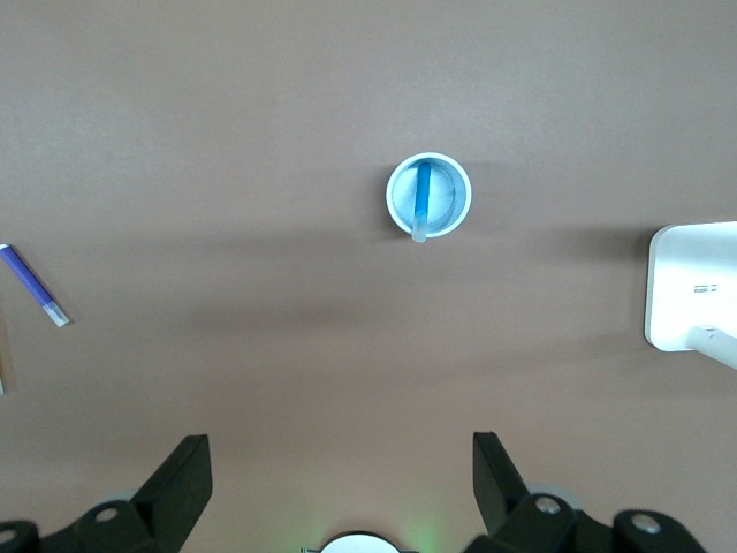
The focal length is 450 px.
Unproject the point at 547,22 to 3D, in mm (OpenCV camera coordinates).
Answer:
(207, -300, 517)

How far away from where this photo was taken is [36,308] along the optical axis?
2.052 feet

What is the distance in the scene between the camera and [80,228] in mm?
596

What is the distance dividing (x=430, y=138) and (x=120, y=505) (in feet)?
1.701

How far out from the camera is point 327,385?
2.089ft

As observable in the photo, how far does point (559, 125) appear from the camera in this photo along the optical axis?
1.783 ft

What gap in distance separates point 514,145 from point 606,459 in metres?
0.471

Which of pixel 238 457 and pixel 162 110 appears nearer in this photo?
pixel 162 110

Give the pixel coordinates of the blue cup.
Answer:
[433, 195]

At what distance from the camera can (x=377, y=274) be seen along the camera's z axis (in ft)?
1.958

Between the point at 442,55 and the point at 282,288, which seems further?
the point at 282,288

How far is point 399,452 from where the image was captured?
0.658 metres

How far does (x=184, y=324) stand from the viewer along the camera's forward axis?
62.3 centimetres

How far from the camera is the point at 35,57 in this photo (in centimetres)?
54.7

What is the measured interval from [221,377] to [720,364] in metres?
0.697

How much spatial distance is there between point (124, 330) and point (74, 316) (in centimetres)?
7.4

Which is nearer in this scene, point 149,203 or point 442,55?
point 442,55

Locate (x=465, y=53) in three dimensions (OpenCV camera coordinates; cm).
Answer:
(11.3, -26.8, 52.9)
